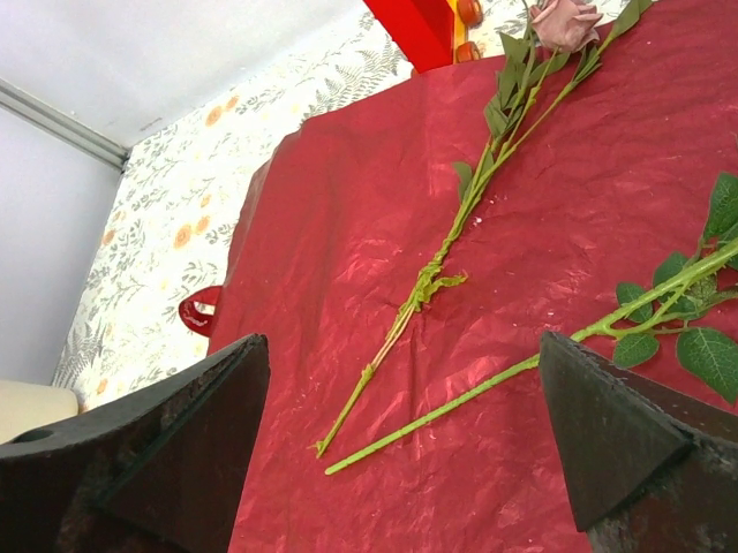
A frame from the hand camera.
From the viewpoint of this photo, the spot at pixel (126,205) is 82 cm away.
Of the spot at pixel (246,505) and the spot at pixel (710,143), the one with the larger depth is the spot at pixel (246,505).
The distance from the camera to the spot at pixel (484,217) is 37 cm.
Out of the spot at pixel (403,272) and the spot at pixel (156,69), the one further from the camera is the spot at pixel (156,69).
